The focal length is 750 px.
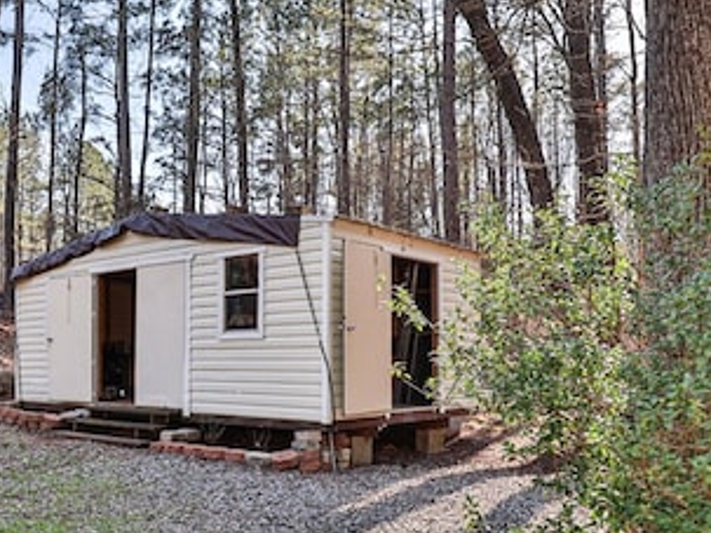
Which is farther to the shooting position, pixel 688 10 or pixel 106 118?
pixel 106 118

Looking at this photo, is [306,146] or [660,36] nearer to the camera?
[660,36]

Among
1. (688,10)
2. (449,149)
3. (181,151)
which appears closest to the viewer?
(688,10)

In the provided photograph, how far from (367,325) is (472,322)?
398cm

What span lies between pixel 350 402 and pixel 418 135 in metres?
16.8

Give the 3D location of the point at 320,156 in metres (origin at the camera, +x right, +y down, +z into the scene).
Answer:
(-1.15, -3.20, 22.30)

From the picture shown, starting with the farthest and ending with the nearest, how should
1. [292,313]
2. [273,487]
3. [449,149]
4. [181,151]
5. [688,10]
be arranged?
[181,151], [449,149], [292,313], [273,487], [688,10]

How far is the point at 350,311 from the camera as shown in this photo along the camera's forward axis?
6.80 meters

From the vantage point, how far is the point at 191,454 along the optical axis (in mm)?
6798

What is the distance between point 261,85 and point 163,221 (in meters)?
12.2

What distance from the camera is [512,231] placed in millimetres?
3104

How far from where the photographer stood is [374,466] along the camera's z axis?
6.93 metres

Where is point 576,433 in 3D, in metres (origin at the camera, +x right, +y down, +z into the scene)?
(0.67, 0.53, 2.53)

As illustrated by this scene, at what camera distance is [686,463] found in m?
2.07

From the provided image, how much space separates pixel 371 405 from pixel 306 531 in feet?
8.72

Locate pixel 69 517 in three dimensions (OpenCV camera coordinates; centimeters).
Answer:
(-178, 157, 435)

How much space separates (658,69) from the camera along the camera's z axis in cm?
346

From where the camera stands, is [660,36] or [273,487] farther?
[273,487]

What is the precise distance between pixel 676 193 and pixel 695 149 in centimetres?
78

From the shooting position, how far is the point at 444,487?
6046mm

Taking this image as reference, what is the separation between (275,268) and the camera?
6915 millimetres

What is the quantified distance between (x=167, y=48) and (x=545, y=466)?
46.9 ft

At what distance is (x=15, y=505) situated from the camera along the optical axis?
456 cm
